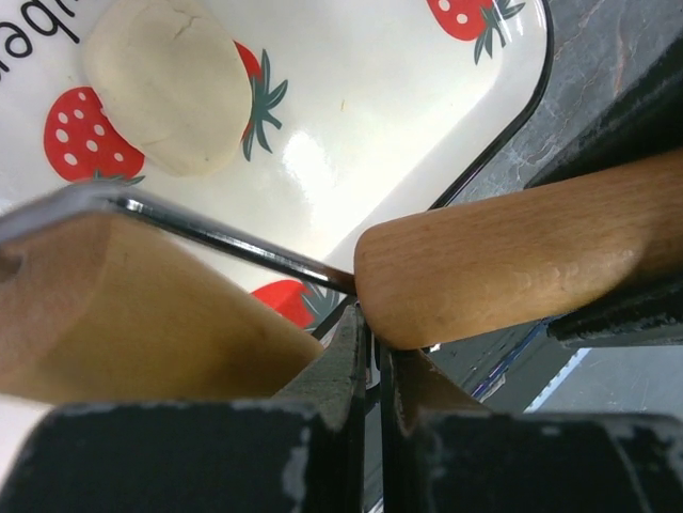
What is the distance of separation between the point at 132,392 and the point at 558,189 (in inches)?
3.52

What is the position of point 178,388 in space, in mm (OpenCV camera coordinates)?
(-32, 26, 93)

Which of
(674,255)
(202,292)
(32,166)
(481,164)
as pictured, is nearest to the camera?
(674,255)

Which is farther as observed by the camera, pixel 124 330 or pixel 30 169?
pixel 30 169

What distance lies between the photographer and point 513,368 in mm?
321

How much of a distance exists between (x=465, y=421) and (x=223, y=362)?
7.4 cm

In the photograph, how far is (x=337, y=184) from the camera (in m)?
0.22

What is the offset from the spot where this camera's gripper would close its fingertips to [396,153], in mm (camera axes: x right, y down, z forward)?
(17, -71, 83)

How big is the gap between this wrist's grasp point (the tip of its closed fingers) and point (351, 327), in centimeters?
2.8

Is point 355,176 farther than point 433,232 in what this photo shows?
Yes

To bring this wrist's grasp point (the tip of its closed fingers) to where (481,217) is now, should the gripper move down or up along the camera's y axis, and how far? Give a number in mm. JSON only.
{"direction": "up", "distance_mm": 27}

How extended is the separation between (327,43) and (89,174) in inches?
4.32

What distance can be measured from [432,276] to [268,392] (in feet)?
0.16

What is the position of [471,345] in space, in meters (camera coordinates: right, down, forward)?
(0.086, 0.059, 0.298)

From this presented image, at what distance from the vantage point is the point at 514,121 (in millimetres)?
240

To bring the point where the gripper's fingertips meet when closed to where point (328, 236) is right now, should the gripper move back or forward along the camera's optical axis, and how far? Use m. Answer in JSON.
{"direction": "forward", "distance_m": 0.081}

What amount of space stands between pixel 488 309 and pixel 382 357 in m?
0.03

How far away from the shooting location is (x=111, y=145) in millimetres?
182

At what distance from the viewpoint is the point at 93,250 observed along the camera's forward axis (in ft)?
0.27

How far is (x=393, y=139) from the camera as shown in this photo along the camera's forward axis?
229 mm

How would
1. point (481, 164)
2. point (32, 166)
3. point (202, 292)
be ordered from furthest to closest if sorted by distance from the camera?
1. point (481, 164)
2. point (32, 166)
3. point (202, 292)

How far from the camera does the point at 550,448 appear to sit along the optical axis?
31mm

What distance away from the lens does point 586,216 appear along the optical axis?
0.08 m

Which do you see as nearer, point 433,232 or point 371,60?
point 433,232

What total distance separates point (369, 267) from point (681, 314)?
55 mm

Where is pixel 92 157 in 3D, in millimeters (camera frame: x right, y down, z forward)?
(-92, -37, 180)

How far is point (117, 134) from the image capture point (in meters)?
0.18
